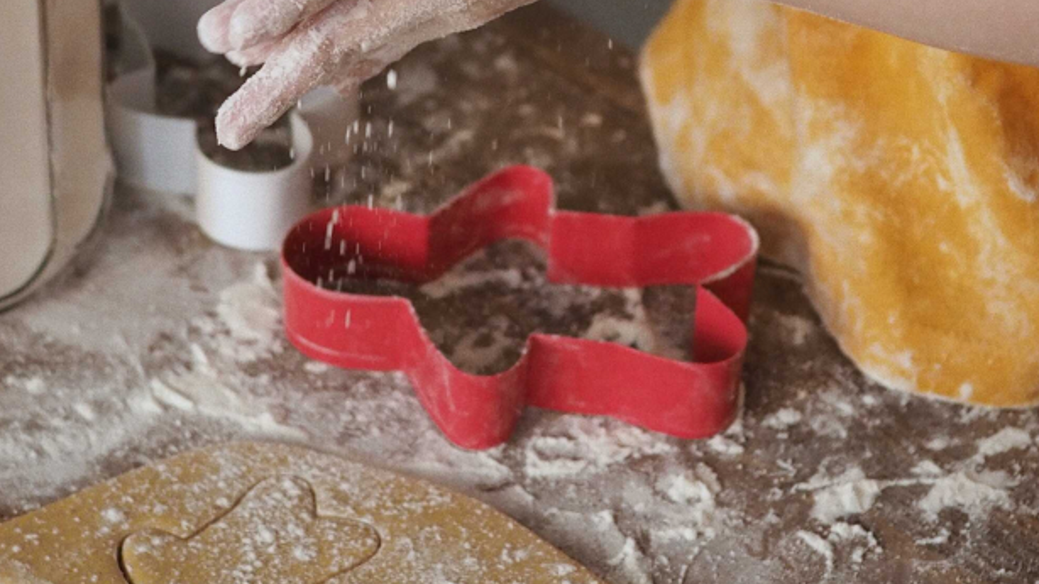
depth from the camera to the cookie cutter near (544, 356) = 705 mm.
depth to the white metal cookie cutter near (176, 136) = 771 mm.
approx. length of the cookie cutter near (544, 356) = 118 mm.
